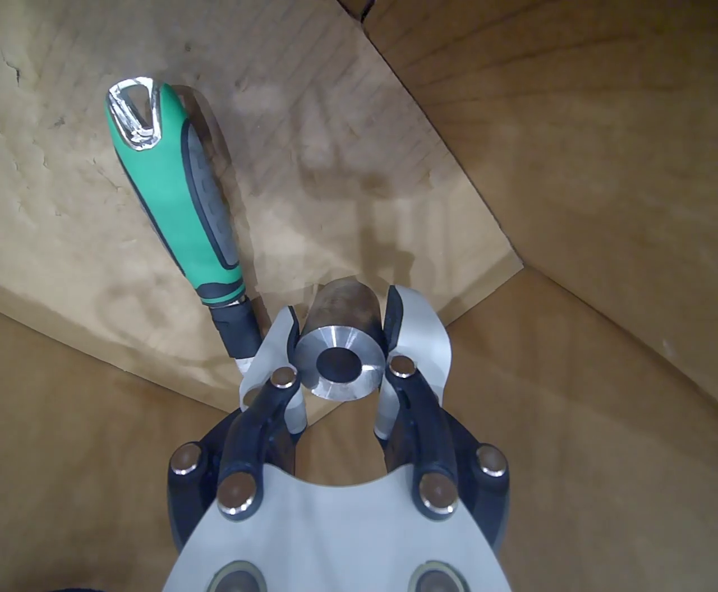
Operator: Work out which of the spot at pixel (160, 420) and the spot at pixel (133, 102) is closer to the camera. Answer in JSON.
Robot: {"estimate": "spot at pixel (133, 102)"}
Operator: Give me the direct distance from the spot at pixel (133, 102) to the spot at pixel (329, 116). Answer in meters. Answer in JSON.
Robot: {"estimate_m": 0.069}
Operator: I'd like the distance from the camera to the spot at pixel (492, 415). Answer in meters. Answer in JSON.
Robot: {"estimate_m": 0.135}
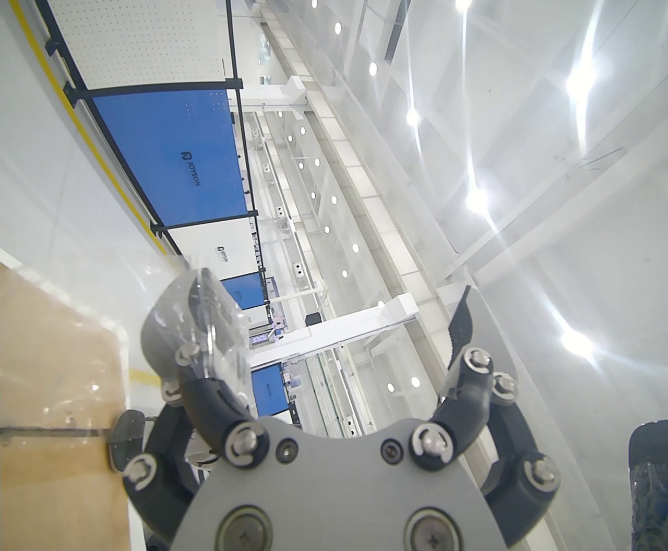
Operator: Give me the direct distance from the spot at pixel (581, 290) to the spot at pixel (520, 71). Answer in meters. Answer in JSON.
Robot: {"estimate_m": 3.273}
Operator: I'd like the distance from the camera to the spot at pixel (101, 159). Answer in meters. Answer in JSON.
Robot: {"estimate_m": 1.788}
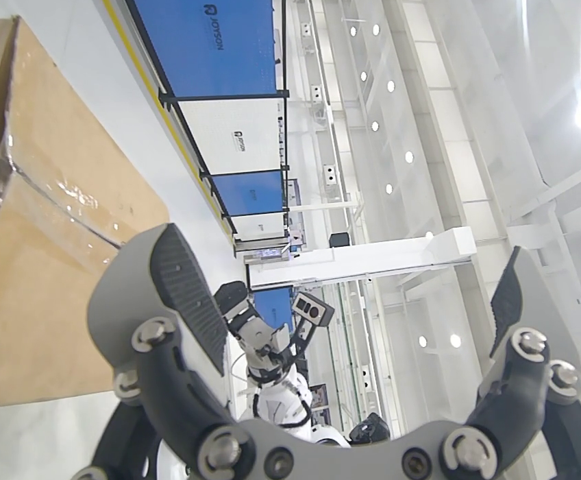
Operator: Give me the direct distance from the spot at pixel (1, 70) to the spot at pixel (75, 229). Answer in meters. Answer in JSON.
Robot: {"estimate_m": 0.116}
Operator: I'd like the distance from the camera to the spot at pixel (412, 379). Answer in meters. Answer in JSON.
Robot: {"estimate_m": 6.602}
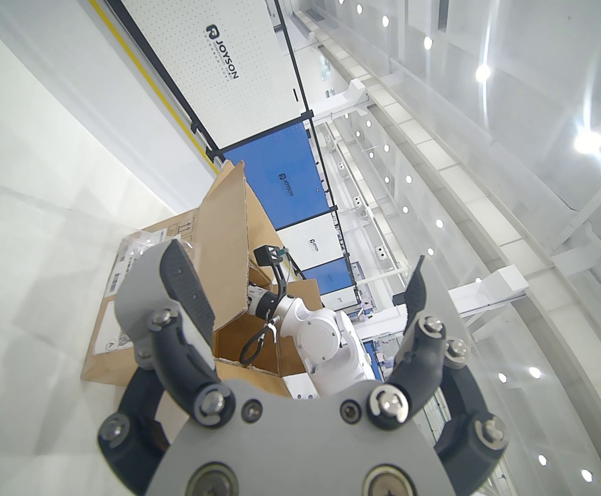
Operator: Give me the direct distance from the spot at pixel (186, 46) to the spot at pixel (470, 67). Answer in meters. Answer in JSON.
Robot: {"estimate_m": 5.953}
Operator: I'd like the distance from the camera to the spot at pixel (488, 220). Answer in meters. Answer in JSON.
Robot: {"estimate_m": 5.166}
